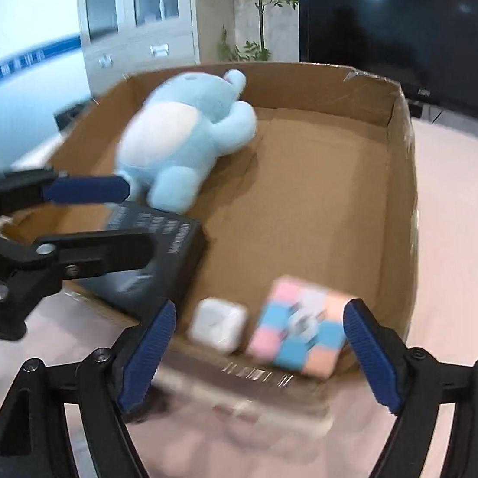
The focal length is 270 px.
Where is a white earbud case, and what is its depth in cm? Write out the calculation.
Position in the image: (219, 326)
Edges: (192, 317), (243, 332)
Span in the image = √((243 - 192)² + (332 - 317)²) = 53 px
True span ≈ 4.1 cm
Depth = focal length × true span / span in the image = 270 × 4.1 / 53 = 20.9 cm
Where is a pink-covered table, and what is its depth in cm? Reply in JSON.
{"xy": [476, 284], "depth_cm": 23.9}
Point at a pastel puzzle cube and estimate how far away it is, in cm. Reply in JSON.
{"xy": [301, 330], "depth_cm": 16.3}
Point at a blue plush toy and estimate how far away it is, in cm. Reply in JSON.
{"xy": [182, 141], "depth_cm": 23.8}
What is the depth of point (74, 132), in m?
0.302
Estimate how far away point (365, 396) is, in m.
0.172
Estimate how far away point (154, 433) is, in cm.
15.3
